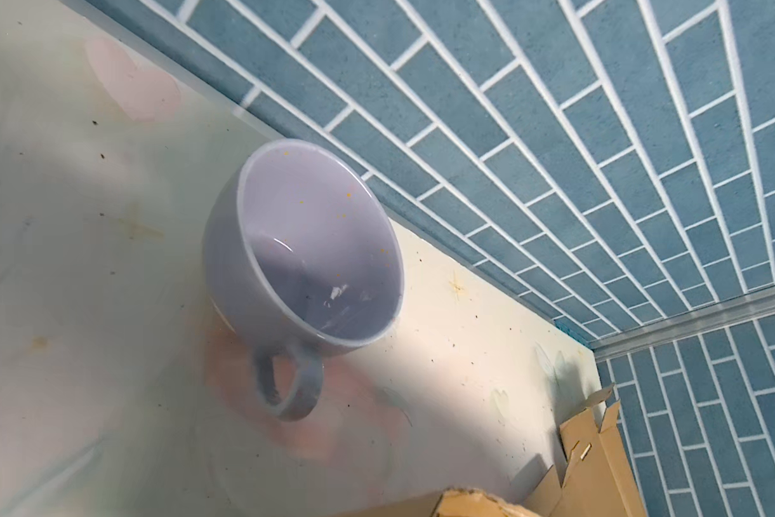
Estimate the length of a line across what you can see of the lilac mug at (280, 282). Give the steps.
Real span ≈ 12.2 cm
Opposite edges: (220, 314), (390, 225)
Span in the image = √((390 - 220)² + (314 - 225)²) = 192 px
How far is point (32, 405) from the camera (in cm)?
18.5
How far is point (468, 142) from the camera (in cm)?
40.4
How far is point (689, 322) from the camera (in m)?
0.784
